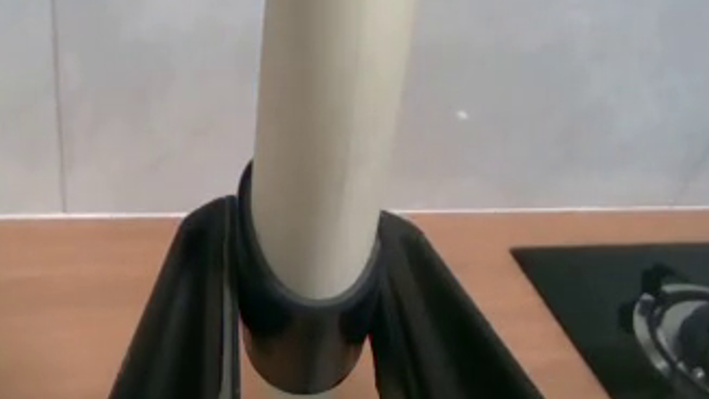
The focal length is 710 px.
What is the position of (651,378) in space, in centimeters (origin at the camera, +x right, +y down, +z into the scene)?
(26.7, 16.4, 67.0)

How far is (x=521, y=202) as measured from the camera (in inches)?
36.24

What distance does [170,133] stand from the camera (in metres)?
0.717

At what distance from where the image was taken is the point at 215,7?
25.76 inches

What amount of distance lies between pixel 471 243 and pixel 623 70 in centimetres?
25.1

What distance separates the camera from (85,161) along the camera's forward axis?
705 mm

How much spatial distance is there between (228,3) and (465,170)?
357 millimetres

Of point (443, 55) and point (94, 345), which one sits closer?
point (94, 345)

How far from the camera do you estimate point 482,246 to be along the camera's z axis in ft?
2.699

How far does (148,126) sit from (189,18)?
120mm

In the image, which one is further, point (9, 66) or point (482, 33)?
point (482, 33)

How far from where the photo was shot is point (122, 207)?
757 millimetres

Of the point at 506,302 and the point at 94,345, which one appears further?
the point at 506,302

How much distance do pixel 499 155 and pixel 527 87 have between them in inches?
3.48

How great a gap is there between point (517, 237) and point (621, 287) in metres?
0.124

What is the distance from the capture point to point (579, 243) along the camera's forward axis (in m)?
0.860

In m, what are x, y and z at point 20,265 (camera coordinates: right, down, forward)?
(-0.331, 0.064, 0.659)

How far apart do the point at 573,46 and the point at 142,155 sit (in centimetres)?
46.9

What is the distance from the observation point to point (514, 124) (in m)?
0.847

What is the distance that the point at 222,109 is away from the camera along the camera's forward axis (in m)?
0.717

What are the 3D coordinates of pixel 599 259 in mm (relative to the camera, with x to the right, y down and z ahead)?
(270, 68, 828)
